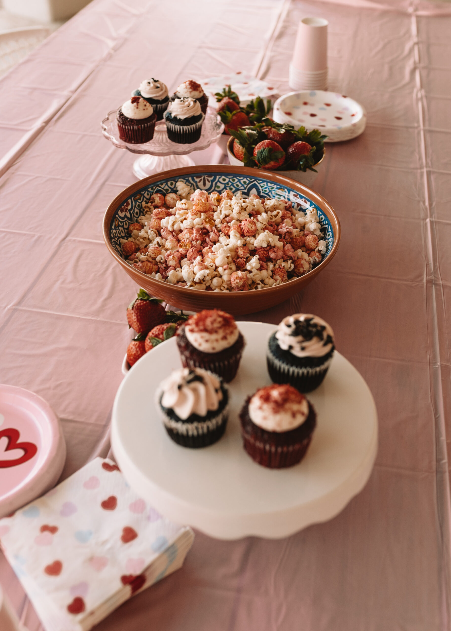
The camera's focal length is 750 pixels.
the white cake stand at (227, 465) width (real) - 10.0 inches
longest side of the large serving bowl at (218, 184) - 12.7 inches
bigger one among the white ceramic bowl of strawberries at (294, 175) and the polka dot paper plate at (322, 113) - the polka dot paper plate
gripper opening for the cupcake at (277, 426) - 2.8 inches
